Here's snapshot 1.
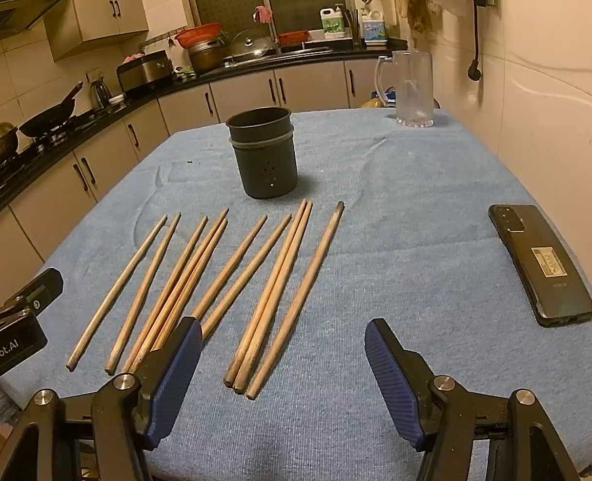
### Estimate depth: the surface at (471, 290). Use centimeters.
22cm

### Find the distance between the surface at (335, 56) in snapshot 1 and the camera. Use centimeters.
131cm

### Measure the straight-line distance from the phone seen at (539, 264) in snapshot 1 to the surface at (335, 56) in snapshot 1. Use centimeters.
146cm

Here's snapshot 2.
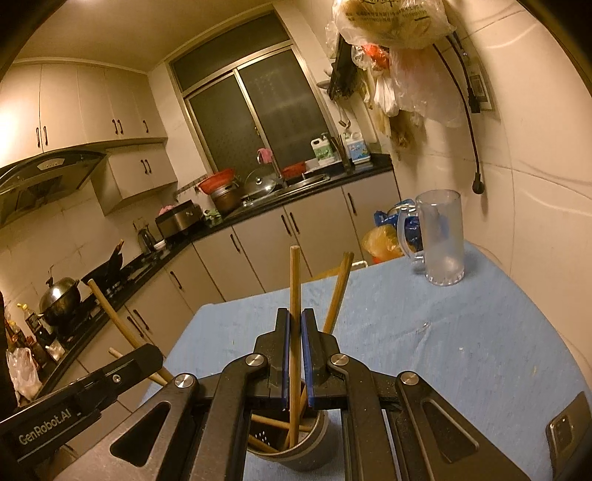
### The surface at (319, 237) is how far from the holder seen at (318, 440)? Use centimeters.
131cm

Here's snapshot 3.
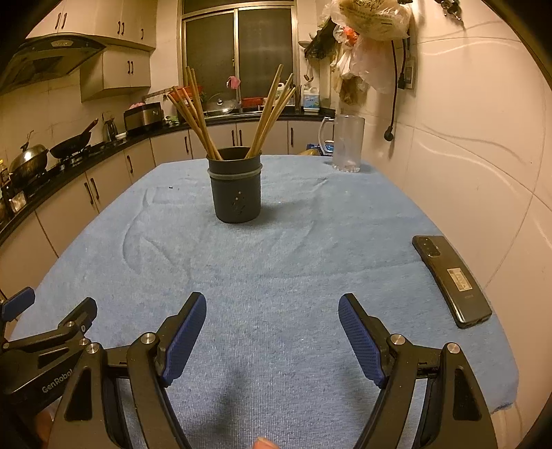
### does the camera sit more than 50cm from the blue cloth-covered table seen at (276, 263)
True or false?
false

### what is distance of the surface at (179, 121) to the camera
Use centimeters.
161cm

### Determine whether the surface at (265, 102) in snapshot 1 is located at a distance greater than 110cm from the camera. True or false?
true

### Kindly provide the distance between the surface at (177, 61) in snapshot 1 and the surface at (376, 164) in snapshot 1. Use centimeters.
208cm

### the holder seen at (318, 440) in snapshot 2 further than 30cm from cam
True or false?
false

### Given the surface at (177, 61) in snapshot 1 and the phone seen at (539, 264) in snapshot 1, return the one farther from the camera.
the surface at (177, 61) in snapshot 1

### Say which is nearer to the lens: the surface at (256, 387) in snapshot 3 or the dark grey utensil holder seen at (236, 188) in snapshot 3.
the surface at (256, 387) in snapshot 3

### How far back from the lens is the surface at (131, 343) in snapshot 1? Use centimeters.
22cm

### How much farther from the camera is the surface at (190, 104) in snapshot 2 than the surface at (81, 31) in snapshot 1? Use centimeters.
61cm

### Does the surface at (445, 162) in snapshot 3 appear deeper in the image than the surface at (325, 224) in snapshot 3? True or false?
true

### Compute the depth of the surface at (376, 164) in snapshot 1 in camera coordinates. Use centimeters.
42cm

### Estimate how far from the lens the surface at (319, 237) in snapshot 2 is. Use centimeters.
141cm

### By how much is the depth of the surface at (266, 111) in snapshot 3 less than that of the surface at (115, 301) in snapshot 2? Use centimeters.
55cm

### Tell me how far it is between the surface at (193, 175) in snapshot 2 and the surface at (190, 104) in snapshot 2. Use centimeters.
72cm

